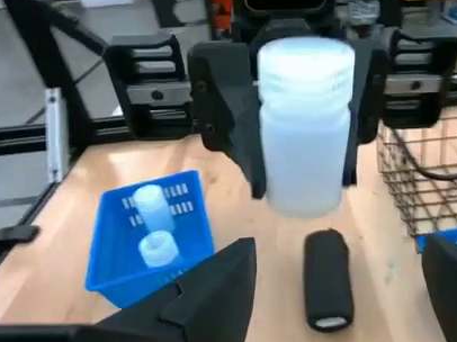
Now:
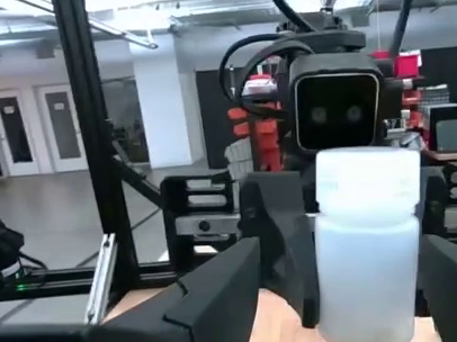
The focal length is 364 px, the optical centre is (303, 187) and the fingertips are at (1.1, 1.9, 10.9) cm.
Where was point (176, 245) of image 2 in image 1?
[131, 113]
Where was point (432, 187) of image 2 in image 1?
[375, 61]
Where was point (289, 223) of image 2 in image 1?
[239, 101]
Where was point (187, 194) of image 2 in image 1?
[134, 60]
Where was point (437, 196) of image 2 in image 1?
[379, 70]
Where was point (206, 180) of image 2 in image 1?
[152, 49]
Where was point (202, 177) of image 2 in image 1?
[147, 46]
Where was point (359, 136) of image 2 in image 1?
out of view
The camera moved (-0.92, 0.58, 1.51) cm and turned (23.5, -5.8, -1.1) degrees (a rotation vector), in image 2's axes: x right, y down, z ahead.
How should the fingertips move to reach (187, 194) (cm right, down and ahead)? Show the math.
Match in image 1: (134, 60)
Lens distortion: too large to triangulate
Depth: about 18.4 cm
Right of the camera = (x - centre x) * depth / focal length = (187 - 303) * 18.4 / 364 = -5.9 cm
Down from the camera = (y - centre y) * depth / focal length = (194 - 187) * 18.4 / 364 = 0.4 cm
From the fingertips = (right, down, depth) - fingertips = (-5.9, 0.4, 18.4) - (1.1, 1.9, 10.9) = (-7.0, -1.5, 7.5) cm
If I closed now, would that point be between the fingertips? no
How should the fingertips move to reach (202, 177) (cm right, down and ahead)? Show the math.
Match in image 1: (147, 46)
Lens distortion: too large to triangulate
Depth: about 18.1 cm
Right of the camera = (x - centre x) * depth / focal length = (202 - 303) * 18.1 / 364 = -5.0 cm
Down from the camera = (y - centre y) * depth / focal length = (177 - 187) * 18.1 / 364 = -0.5 cm
From the fingertips = (right, down, depth) - fingertips = (-5.0, -0.5, 18.1) - (1.1, 1.9, 10.9) = (-6.1, -2.4, 7.2) cm
If I closed now, would that point be between the fingertips? no
